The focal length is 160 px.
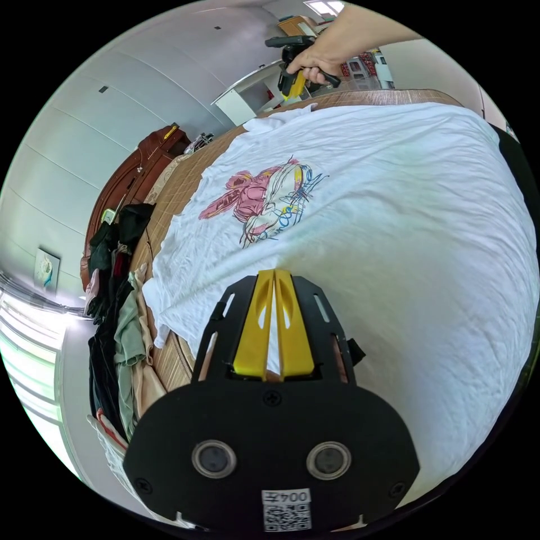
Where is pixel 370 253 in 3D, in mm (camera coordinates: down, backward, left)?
(-23, -142, -101)

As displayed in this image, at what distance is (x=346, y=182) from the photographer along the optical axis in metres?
0.187

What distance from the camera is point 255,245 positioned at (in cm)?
24.5

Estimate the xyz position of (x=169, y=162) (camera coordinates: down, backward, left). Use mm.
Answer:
(-1345, -1374, 1199)

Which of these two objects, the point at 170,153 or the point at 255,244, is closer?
the point at 255,244

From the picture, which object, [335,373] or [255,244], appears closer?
[335,373]

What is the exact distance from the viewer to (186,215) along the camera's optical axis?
1.587 feet

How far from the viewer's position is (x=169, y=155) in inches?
52.71

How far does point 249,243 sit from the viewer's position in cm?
25.8

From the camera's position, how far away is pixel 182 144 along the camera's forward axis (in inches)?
54.58

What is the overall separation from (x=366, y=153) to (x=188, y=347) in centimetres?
46.1

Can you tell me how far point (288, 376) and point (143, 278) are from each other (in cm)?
76.8

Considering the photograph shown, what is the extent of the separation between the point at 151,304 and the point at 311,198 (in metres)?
0.494

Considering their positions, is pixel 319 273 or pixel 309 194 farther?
pixel 309 194

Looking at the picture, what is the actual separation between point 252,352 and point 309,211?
199 millimetres

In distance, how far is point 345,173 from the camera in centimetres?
19.2

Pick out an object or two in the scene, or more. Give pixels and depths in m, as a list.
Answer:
- white t-shirt (394, 225): 0.133 m
- woven bed mat (180, 191): 0.732 m

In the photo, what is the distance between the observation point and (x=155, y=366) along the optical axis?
340mm
